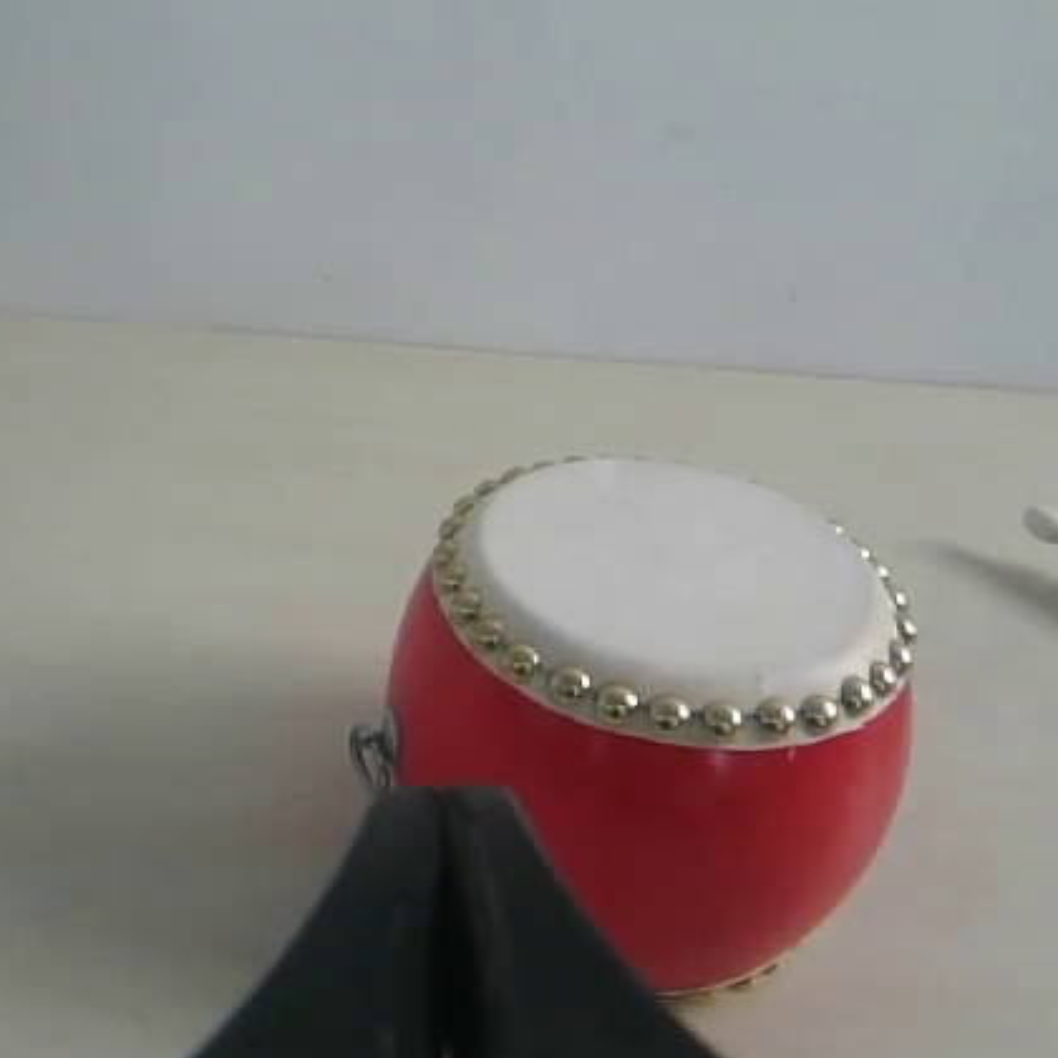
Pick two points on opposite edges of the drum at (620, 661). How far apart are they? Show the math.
Physical size ≈ 13.7 cm
Edges: (442, 525), (874, 855)
Size in pixels = sqrt((874 - 442)^2 + (855 - 525)^2) = 544 px
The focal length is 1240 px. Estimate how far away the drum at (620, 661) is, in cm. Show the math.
Depth = focal length * physical size / size in pixels = 1240 * 13.7 / 544 = 31.2 cm
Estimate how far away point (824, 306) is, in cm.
67.4
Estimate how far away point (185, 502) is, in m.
0.52
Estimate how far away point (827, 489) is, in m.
0.58
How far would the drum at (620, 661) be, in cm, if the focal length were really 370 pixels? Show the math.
Depth = focal length * physical size / size in pixels = 370 * 13.7 / 544 = 9.3 cm
